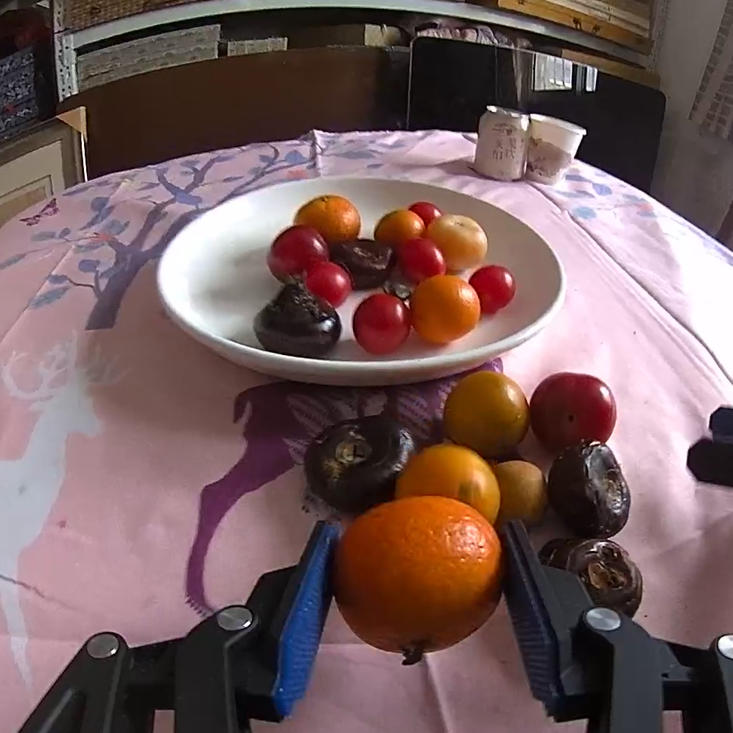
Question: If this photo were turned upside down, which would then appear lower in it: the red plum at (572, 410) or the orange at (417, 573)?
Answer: the red plum

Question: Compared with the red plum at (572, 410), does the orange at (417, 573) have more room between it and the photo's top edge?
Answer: yes

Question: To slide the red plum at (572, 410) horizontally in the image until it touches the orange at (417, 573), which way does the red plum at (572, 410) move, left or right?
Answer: left

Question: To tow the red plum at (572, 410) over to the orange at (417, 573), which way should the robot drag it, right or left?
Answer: left

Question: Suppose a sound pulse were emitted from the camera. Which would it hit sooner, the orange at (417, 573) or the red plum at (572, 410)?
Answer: the orange

